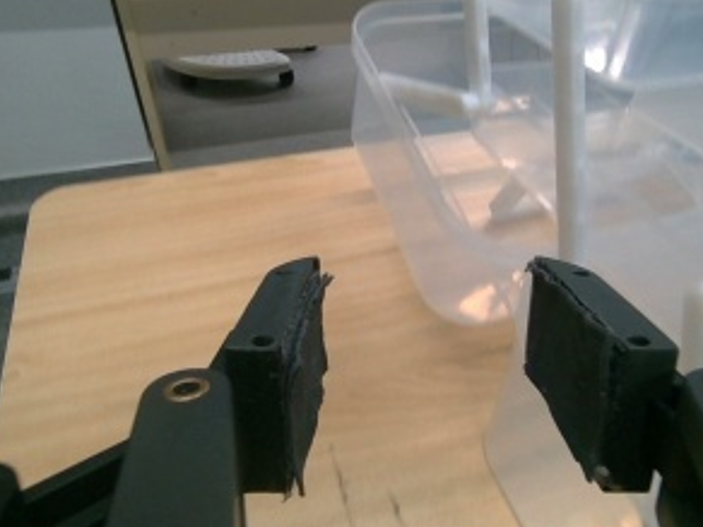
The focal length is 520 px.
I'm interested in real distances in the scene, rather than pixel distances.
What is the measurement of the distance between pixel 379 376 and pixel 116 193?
24.8 centimetres

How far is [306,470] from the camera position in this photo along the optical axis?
0.244 m

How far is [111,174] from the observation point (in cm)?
138.2

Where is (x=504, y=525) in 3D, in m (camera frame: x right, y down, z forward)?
(0.068, 0.116, 0.226)

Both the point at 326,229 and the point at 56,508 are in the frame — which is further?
the point at 326,229

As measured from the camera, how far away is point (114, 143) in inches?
52.57

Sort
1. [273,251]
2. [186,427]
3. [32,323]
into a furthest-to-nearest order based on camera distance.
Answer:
[273,251] > [32,323] > [186,427]

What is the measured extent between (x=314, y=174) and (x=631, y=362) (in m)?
0.371

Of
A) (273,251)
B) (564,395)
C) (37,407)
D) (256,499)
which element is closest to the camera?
(564,395)

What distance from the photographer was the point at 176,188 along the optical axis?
0.403 m

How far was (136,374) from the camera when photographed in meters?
0.281

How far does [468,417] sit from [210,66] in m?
1.719

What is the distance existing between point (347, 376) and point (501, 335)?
9.6cm

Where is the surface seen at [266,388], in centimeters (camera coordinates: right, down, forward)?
(-1.2, 1.7, 7.3)

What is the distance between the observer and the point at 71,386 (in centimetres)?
27.4

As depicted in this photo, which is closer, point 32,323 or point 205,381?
point 205,381

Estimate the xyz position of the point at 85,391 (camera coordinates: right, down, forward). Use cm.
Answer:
(-13.6, 6.5, 27.2)

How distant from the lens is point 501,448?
244mm

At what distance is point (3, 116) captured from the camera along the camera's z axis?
1.215 metres

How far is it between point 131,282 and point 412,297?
0.175m

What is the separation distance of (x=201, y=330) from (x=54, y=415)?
8.2 centimetres

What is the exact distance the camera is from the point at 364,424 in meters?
0.261

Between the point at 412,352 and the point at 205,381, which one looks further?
the point at 412,352
